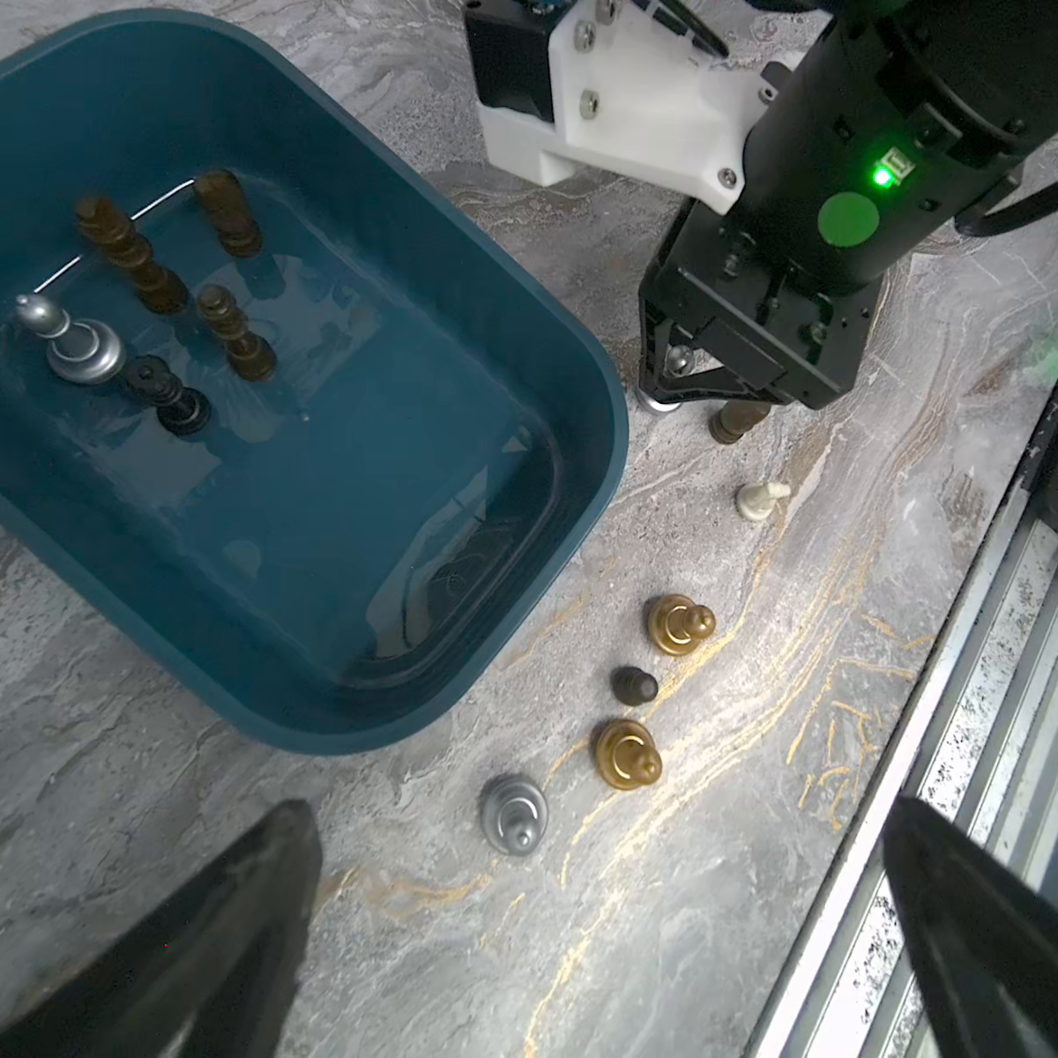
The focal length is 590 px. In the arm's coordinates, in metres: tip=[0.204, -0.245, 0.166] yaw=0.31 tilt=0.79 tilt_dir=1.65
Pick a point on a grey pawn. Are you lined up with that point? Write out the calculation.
Grey pawn: at (510, 806)
Where the gripper would land if it went straight down: (525, 749)
Error right in the image: about -0.006 m
Error up in the image: about -0.018 m
Image right, in the arm's axes = (cos(yaw), sin(yaw)) = (cos(0.31), sin(0.31)) = (0.952, 0.305)
Image up, in the arm's axes = (-sin(yaw), cos(yaw)) = (-0.305, 0.952)
Move = error right * image right + error up * image up = -0.006 * (0.952, 0.305) + (-0.018) * (-0.305, 0.952) = (0.000, -0.019) m
New position = tip + move = (0.204, -0.245) + (0.000, -0.019) = (0.204, -0.264) m
Distance to move = sqrt(0.000^2 + (-0.019)^2) = 0.019 m
Lined up (within 0.02 m)? 0.019 < 0.02, so yes
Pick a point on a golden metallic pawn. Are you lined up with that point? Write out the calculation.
Golden metallic pawn: at (681, 622)
Where the gripper would land if it went straight down: (525, 749)
Error right in the image: about 0.059 m
Error up in the image: about 0.045 m
Image right, in the arm's axes = (cos(yaw), sin(yaw)) = (cos(0.31), sin(0.31)) = (0.952, 0.305)
Image up, in the arm's axes = (-sin(yaw), cos(yaw)) = (-0.305, 0.952)
Move = error right * image right + error up * image up = 0.059 * (0.952, 0.305) + 0.045 * (-0.305, 0.952) = (0.042, 0.061) m
New position = tip + move = (0.204, -0.245) + (0.042, 0.061) = (0.246, -0.184) m
Distance to move = sqrt(0.042^2 + 0.061^2) = 0.074 m
Lined up (within 0.02 m)? 0.074 >= 0.02, so no
